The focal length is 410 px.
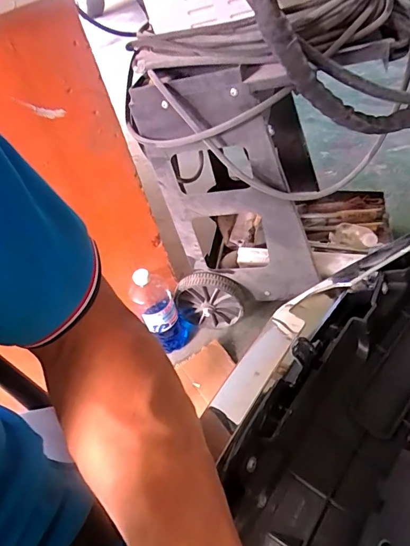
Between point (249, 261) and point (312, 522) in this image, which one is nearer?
point (312, 522)

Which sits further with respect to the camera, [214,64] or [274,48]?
[214,64]

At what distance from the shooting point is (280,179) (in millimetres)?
804

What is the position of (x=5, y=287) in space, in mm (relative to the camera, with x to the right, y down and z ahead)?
(-115, 8, 235)

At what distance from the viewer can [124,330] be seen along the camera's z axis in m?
0.275

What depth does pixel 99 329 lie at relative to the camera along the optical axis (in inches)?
10.68

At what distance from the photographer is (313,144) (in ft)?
5.526

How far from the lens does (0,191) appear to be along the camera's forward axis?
0.234m

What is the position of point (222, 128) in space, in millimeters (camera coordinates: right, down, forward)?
(32, -257, 726)

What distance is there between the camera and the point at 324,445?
311 mm

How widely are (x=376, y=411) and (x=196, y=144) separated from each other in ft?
1.918

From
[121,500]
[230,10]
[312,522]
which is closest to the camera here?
[121,500]

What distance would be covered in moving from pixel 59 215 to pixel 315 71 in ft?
1.643

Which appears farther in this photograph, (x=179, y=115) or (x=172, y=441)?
(x=179, y=115)

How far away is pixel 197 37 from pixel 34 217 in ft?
1.851

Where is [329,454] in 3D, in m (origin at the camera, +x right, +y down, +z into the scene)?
(0.093, 0.137, 0.307)

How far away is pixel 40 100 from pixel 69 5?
0.152m

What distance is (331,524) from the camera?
0.928ft

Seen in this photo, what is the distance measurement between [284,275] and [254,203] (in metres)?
0.231

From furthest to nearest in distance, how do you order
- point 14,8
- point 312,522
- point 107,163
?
point 107,163, point 14,8, point 312,522

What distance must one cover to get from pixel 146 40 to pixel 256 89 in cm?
21.1

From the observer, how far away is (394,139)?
60.20 inches

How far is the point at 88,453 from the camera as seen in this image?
251 mm
